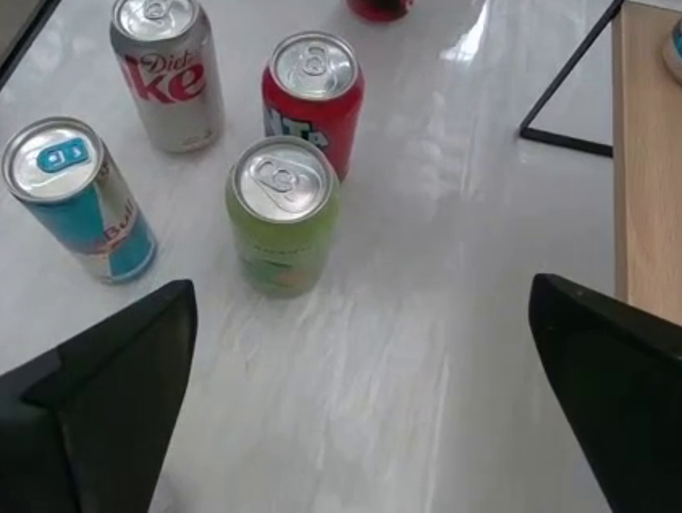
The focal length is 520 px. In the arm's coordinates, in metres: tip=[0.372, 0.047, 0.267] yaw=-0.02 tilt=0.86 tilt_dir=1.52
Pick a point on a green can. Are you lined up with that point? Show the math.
Green can: at (285, 212)
Spot straight below the gripper: (314, 445)
Offset right in the image ≈ -0.021 m
Offset up in the image ≈ 0.103 m
Image right, in the arm's axes = (cos(yaw), sin(yaw)) = (cos(-0.02), sin(-0.02)) = (1.000, -0.020)
Image up, in the arm's axes = (-sin(yaw), cos(yaw)) = (0.020, 1.000)
Move = offset right × image right + offset up × image up = -0.021 × (1.000, -0.020) + 0.103 × (0.020, 1.000) = (-0.019, 0.103) m
Goal = tip + move = (0.372, 0.047) + (-0.019, 0.103) = (0.353, 0.150) m
Distance to move = √((-0.019)² + 0.103²) = 0.105 m
Lined up (within 0.02 m)? 0.105 ≥ 0.02, so no
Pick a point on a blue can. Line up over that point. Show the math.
Blue can: at (81, 198)
Spot straight below the gripper: (314, 445)
Offset right in the image ≈ -0.127 m
Offset up in the image ≈ 0.103 m
Image right, in the arm's axes = (cos(yaw), sin(yaw)) = (cos(-0.02), sin(-0.02)) = (1.000, -0.020)
Image up, in the arm's axes = (-sin(yaw), cos(yaw)) = (0.020, 1.000)
Move = offset right × image right + offset up × image up = -0.127 × (1.000, -0.020) + 0.103 × (0.020, 1.000) = (-0.125, 0.106) m
Goal = tip + move = (0.372, 0.047) + (-0.125, 0.106) = (0.247, 0.153) m
Distance to move = √((-0.125)² + 0.106²) = 0.164 m
Already lined up (within 0.02 m)? 0.164 ≥ 0.02, so no
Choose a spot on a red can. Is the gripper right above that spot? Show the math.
Red can: at (312, 99)
Spot straight below the gripper: (314, 445)
Offset right in the image ≈ -0.008 m
Offset up in the image ≈ 0.176 m
Image right, in the arm's axes = (cos(yaw), sin(yaw)) = (cos(-0.02), sin(-0.02)) = (1.000, -0.020)
Image up, in the arm's axes = (-sin(yaw), cos(yaw)) = (0.020, 1.000)
Move = offset right × image right + offset up × image up = -0.008 × (1.000, -0.020) + 0.176 × (0.020, 1.000) = (-0.004, 0.176) m
Goal = tip + move = (0.372, 0.047) + (-0.004, 0.176) = (0.368, 0.223) m
Distance to move = √((-0.004)² + 0.176²) = 0.176 m
Lined up (within 0.02 m)? 0.176 ≥ 0.02, so no
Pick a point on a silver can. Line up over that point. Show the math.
Silver can: at (167, 67)
Spot straight below the gripper: (314, 445)
Offset right in the image ≈ -0.101 m
Offset up in the image ≈ 0.211 m
Image right, in the arm's axes = (cos(yaw), sin(yaw)) = (cos(-0.02), sin(-0.02)) = (1.000, -0.020)
Image up, in the arm's axes = (-sin(yaw), cos(yaw)) = (0.020, 1.000)
Move = offset right × image right + offset up × image up = -0.101 × (1.000, -0.020) + 0.211 × (0.020, 1.000) = (-0.097, 0.213) m
Goal = tip + move = (0.372, 0.047) + (-0.097, 0.213) = (0.275, 0.260) m
Distance to move = √((-0.097)² + 0.213²) = 0.234 m
Already lined up (within 0.02 m)? 0.234 ≥ 0.02, so no
